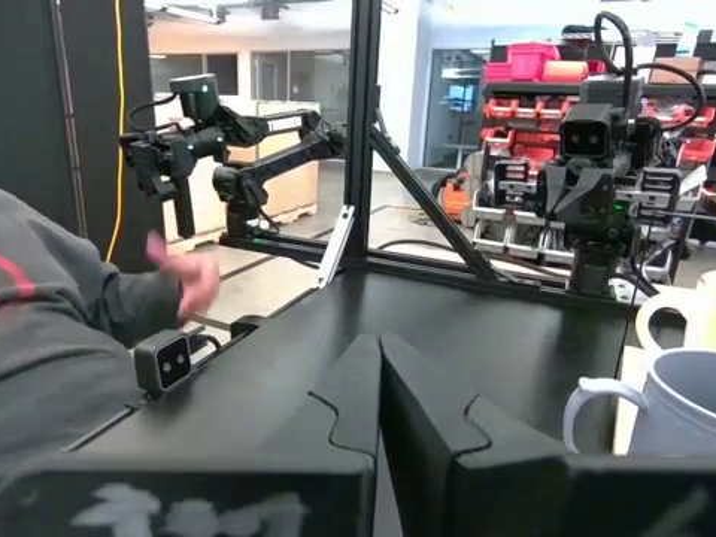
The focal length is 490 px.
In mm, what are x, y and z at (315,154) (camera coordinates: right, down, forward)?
(-79, -210, 886)

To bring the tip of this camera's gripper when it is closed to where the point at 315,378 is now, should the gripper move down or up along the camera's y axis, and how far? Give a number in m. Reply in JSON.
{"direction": "down", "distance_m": 0.092}

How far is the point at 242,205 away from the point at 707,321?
0.721 m

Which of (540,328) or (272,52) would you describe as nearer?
(540,328)

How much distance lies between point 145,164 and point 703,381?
0.725 m

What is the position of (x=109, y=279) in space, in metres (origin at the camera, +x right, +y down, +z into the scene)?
(-0.465, 0.021, 0.872)

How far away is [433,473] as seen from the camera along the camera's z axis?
6.4 centimetres

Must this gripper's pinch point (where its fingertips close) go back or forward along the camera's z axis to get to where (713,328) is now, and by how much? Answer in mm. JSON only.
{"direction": "forward", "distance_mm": 237}

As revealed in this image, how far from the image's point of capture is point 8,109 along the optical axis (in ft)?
6.631

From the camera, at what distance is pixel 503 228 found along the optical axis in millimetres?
2344

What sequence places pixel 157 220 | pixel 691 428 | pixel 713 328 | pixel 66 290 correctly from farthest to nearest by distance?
pixel 157 220
pixel 66 290
pixel 713 328
pixel 691 428

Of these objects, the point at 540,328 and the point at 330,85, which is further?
the point at 330,85

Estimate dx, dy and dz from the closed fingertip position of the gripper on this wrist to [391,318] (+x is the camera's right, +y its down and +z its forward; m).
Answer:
(0.039, 0.046, 0.528)

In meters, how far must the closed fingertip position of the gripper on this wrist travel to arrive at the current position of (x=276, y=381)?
0.391

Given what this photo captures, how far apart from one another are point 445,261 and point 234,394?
467mm

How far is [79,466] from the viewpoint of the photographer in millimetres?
33

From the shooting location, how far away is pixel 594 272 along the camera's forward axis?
2.267ft

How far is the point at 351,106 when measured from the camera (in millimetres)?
754

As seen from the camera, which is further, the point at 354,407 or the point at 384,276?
the point at 384,276

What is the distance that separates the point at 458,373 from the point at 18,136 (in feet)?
7.799

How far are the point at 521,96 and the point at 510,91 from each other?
51 millimetres

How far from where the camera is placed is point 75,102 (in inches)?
88.55

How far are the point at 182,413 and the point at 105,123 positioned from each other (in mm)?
2446

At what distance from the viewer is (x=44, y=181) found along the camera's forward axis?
2199 millimetres

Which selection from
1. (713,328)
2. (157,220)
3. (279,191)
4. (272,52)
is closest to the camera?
(713,328)

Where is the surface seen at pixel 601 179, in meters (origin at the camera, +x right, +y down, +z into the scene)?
(0.250, -0.091, 0.510)

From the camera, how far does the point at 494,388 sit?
48.7cm
